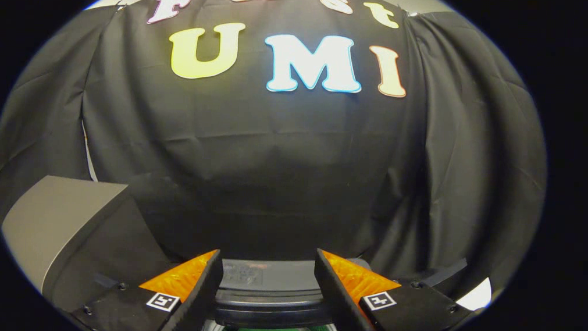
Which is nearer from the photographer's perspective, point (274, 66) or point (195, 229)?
point (274, 66)

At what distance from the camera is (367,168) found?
80.7 cm

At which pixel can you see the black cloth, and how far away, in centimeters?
(267,167), 73.6 centimeters

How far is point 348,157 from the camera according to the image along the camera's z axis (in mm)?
767

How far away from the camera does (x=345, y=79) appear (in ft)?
2.106

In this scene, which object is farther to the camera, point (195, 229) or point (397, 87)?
point (195, 229)

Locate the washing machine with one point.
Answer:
(272, 303)

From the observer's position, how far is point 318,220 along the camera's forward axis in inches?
33.84

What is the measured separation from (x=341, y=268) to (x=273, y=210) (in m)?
0.720

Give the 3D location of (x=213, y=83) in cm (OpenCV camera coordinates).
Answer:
(-29.6, -37.1, 61.0)

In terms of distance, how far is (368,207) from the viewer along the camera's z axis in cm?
91.1

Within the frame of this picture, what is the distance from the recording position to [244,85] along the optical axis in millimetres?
635

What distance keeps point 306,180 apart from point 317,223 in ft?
0.892

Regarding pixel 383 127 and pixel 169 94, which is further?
pixel 383 127

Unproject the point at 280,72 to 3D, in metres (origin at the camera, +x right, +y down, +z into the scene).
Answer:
(-0.042, -0.406, 0.627)

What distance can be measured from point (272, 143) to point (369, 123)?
41.4 cm

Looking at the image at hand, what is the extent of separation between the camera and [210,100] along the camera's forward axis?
0.629 meters

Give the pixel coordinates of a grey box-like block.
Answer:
(63, 225)

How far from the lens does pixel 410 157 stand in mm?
811

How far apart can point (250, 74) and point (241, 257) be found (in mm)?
1023
